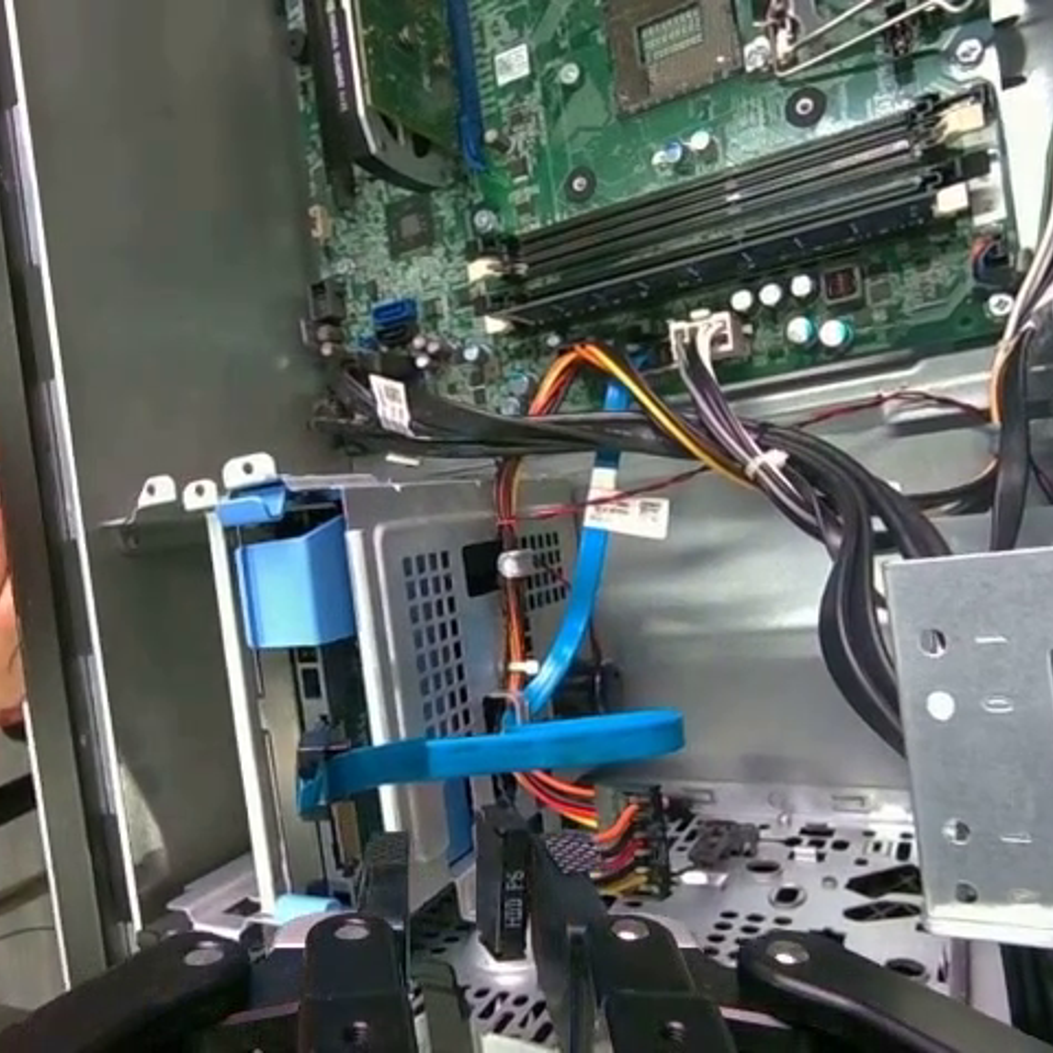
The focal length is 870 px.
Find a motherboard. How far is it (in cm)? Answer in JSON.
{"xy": [547, 174], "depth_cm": 31.7}
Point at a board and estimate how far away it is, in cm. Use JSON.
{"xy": [558, 121], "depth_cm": 31.3}
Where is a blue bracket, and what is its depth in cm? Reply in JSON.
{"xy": [626, 736], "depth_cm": 17.9}
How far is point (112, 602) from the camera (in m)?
0.248
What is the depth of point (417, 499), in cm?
24.3
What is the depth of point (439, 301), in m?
0.343
